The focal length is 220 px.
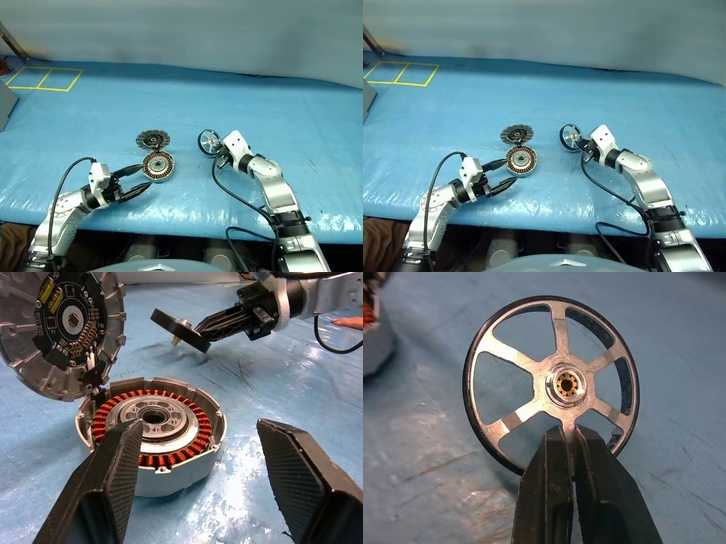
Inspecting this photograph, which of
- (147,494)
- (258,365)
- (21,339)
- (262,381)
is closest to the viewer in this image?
(21,339)

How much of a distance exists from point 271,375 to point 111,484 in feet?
0.862

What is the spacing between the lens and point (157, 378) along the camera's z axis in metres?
0.179

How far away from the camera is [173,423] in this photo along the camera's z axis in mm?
140

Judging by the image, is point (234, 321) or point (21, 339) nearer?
point (21, 339)

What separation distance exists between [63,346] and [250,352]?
277 mm

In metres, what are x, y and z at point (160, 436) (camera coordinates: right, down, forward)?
(-0.012, 0.016, 0.130)

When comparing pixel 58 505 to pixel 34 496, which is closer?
pixel 58 505

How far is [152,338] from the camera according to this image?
1.098 ft

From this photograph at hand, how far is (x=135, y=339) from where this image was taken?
32.4cm

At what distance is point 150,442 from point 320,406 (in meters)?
0.200

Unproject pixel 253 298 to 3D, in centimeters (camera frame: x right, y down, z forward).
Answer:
(8.5, -13.2, 26.2)

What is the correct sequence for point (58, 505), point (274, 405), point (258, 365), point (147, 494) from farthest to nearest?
point (258, 365) > point (274, 405) > point (147, 494) > point (58, 505)

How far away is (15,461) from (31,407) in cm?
5.7

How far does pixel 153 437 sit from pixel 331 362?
0.340 metres

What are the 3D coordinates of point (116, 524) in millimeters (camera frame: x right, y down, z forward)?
(-20, 35, 66)

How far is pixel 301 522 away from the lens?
68mm

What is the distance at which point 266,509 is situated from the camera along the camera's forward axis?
5.25 inches

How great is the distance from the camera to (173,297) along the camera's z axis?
1.913 feet

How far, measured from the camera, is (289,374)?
11.35 inches

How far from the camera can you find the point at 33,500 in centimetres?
11.9

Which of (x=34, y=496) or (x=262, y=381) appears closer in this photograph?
(x=34, y=496)

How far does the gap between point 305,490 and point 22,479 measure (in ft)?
0.474
